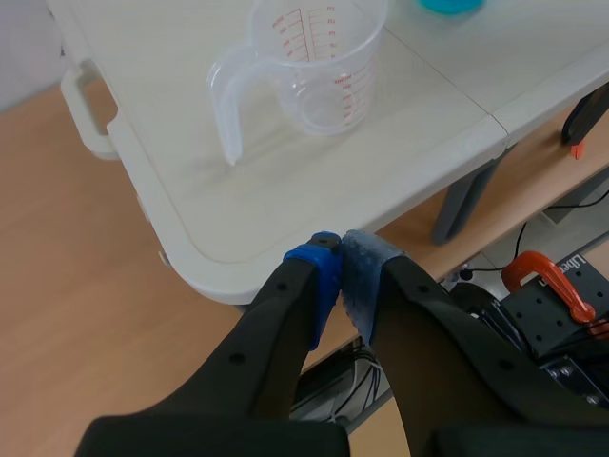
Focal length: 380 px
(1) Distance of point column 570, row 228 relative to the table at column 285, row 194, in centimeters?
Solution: 121.6 centimeters
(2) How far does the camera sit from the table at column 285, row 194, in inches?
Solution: 11.5 inches
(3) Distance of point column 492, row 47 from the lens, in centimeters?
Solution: 32.6 centimeters
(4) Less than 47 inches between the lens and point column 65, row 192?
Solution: Yes
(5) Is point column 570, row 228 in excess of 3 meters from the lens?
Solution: No
